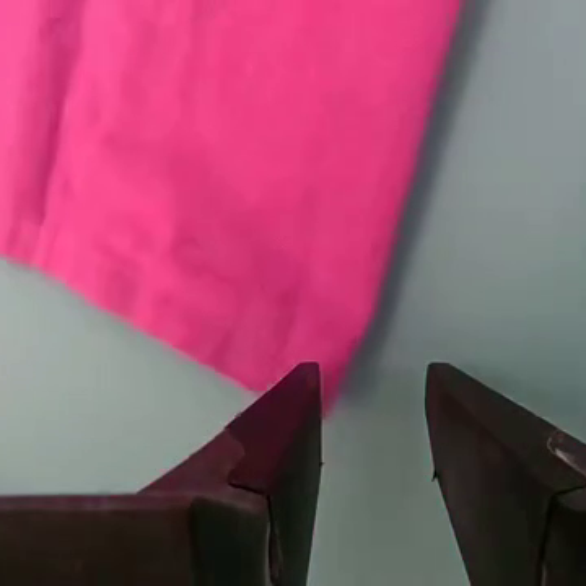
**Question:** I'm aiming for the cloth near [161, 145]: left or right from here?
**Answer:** left

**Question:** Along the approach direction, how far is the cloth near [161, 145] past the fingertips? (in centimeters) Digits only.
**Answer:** 4.0

